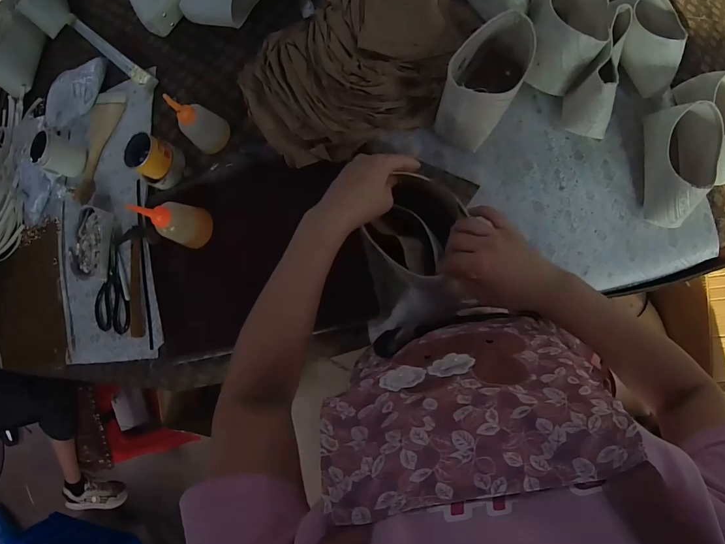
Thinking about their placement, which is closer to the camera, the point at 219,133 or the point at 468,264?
the point at 468,264

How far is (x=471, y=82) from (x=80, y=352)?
969 mm

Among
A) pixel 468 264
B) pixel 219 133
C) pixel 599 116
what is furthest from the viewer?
pixel 219 133

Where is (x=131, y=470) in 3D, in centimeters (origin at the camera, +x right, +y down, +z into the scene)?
(-96.0, 82.3, 130.7)

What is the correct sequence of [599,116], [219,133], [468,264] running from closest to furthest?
[468,264] → [599,116] → [219,133]

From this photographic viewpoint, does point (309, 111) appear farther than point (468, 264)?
Yes

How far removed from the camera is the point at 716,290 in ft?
2.389

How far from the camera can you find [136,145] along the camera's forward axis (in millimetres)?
588

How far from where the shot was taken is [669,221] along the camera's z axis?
19.36 inches

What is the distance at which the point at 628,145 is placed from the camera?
567mm

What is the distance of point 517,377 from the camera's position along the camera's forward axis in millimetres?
276

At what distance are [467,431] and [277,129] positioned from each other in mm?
542

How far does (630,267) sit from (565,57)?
357 mm

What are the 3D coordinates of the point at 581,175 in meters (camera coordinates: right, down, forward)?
(0.362, -0.157, 0.582)

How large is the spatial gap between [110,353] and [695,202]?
1074 mm

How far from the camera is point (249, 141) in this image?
0.674 m

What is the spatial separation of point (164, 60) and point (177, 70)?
70 mm

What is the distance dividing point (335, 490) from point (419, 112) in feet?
1.767

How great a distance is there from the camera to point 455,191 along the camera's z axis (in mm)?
612

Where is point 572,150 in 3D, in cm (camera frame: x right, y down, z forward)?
(35.0, -20.1, 58.6)

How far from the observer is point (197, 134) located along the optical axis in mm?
605

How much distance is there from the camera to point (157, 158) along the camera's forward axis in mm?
610
